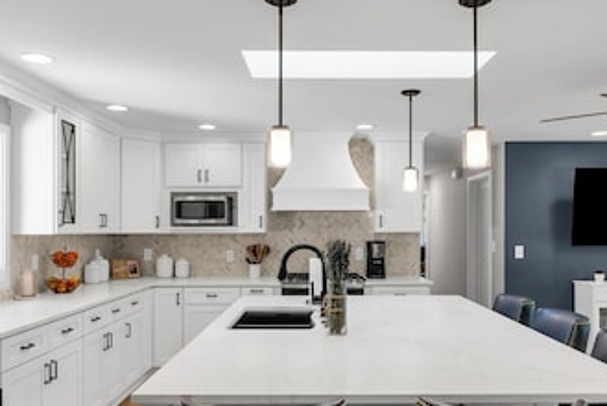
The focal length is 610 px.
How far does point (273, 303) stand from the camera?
3.68 metres

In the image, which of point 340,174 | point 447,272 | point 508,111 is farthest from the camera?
point 447,272

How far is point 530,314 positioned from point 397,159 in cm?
288

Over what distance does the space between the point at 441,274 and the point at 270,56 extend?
6.25 meters

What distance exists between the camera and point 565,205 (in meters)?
6.49

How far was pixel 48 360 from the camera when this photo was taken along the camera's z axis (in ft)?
11.3

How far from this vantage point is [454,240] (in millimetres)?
8920

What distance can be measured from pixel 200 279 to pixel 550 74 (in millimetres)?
3777

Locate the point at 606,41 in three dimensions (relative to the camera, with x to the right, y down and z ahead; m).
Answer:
(1.55, -0.82, 3.09)

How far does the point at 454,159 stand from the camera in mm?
8336

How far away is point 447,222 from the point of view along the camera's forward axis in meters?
9.13

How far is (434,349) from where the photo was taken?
2.32 metres

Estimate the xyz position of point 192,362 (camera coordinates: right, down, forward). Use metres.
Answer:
(-0.39, 0.57, 2.13)

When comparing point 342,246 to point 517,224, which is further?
point 517,224

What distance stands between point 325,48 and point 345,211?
123 inches

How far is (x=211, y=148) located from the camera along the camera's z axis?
6.09 m

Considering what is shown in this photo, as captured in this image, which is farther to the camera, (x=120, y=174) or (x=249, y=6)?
(x=120, y=174)

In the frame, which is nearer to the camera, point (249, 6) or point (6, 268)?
point (249, 6)

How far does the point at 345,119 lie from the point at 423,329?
2.84 metres

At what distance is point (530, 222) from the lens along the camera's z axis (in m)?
6.49

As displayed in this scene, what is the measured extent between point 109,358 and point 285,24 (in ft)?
9.49

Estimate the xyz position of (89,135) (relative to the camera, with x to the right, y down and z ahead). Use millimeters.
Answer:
(-1773, -552, 5117)

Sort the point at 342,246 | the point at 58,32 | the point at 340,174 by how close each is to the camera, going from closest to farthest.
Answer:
the point at 342,246
the point at 58,32
the point at 340,174
